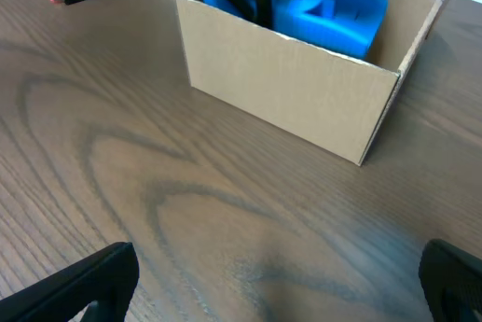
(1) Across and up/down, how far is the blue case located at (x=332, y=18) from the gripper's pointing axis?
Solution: right by 4.3 centimetres, then up by 6.9 centimetres
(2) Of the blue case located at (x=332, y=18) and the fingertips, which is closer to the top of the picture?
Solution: the blue case located at (x=332, y=18)
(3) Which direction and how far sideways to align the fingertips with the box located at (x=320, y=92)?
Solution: right by 3.4 centimetres
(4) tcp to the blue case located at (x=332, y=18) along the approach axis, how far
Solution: roughly 18.1 centimetres
